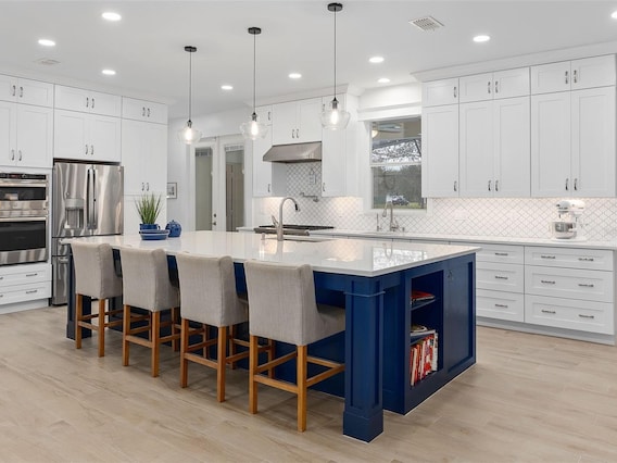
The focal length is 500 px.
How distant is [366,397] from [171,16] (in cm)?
330

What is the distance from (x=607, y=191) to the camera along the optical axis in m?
4.70

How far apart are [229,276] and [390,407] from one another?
1.25 meters

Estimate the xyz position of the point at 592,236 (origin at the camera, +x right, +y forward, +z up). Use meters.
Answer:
(2.90, 5.14, -0.05)

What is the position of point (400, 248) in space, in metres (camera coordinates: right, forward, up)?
(0.67, 3.66, -0.12)

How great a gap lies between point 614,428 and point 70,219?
572 centimetres

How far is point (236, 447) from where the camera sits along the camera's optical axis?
2.49m

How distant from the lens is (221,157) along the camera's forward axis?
8.28m

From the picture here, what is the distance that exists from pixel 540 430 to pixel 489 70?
3.84 meters

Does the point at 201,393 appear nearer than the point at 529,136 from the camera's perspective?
Yes

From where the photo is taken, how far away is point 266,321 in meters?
2.80

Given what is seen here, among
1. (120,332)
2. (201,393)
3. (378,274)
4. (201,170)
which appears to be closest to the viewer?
(378,274)

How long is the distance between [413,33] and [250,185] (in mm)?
3984

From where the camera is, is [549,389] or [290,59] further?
[290,59]

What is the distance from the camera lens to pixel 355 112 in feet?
21.5

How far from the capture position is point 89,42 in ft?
15.2

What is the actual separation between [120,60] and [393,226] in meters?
3.69

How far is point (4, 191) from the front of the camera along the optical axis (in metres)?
5.41

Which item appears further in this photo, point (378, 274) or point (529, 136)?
point (529, 136)

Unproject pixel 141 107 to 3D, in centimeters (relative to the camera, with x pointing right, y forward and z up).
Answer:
(-231, 682, 172)

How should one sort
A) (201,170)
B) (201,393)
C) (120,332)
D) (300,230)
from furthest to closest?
(201,170) → (300,230) → (120,332) → (201,393)

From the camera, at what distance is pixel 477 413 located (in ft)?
9.70

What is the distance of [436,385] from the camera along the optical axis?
328 cm
